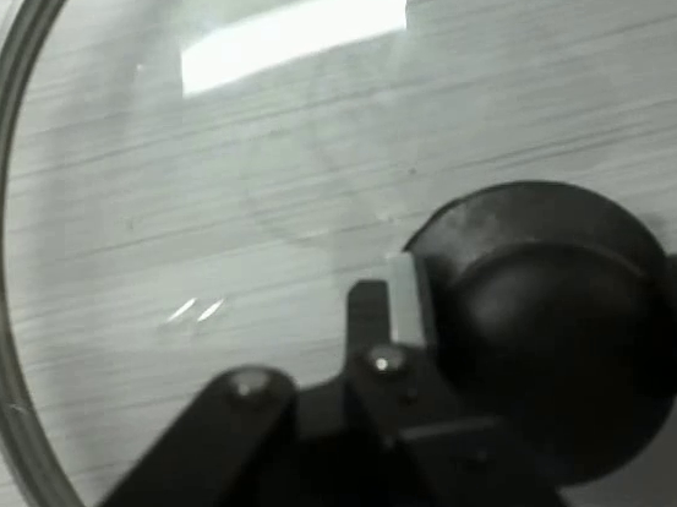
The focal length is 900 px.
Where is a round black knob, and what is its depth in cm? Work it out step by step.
Pixel: (539, 241)
Opposite edges: (514, 183), (601, 475)
Apparent span = sqrt((601 - 514)**2 + (475 - 183)**2) = 305 px
Actual span ~ 5.5 cm
Distance = focal length * actual span / apparent span = 900 * 5.5 / 305 = 16.2 cm
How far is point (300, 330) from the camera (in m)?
0.232
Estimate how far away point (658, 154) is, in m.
0.216
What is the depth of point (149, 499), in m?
0.097
